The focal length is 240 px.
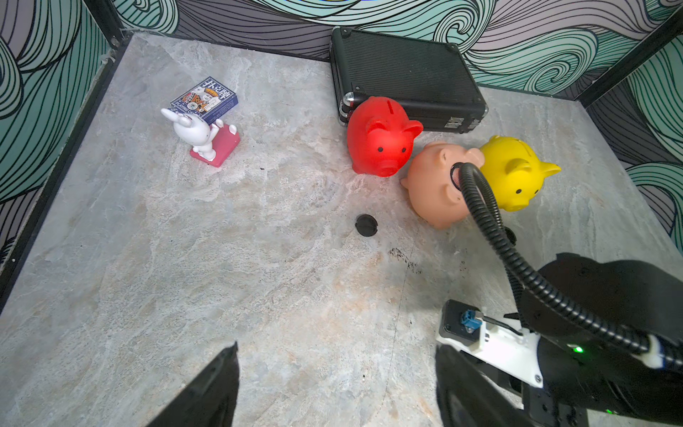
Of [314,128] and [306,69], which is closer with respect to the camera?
[314,128]

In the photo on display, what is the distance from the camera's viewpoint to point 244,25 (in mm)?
503

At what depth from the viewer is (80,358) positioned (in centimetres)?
26.1

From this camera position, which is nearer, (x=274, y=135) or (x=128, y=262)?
(x=128, y=262)

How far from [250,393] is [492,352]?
25.7 cm

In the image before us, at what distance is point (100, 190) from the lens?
33.8 centimetres

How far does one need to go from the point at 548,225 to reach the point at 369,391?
0.43 metres

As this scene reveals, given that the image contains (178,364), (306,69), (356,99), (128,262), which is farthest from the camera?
(306,69)

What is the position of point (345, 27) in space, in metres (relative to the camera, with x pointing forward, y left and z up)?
(0.479, -0.019, 0.359)

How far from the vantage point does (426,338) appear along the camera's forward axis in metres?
0.33

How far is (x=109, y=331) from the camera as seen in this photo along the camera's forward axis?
0.902ft

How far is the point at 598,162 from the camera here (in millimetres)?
561

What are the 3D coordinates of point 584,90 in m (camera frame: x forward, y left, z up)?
(0.696, -0.727, 0.350)

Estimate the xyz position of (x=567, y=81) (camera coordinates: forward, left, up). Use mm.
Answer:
(669, -650, 360)

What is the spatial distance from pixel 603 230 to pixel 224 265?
2.299 ft

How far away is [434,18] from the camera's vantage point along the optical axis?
515 millimetres

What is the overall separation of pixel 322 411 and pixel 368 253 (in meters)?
0.19

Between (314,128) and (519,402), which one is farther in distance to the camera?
(314,128)

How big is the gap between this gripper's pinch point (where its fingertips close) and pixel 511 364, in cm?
21.3

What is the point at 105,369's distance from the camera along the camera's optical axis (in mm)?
261

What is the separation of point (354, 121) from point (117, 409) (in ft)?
1.44

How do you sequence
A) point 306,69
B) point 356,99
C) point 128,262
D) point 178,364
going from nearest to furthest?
point 178,364, point 128,262, point 356,99, point 306,69

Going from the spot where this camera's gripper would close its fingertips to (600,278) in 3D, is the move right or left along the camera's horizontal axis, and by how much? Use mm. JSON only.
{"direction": "right", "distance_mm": 171}

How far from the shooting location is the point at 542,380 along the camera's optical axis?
21.1cm

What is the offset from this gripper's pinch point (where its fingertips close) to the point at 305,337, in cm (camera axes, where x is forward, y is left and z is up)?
(20.9, 3.9, -9.1)

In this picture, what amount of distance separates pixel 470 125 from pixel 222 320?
54.3cm

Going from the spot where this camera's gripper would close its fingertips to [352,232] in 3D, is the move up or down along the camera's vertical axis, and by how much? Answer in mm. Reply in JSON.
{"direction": "up", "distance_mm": 29}
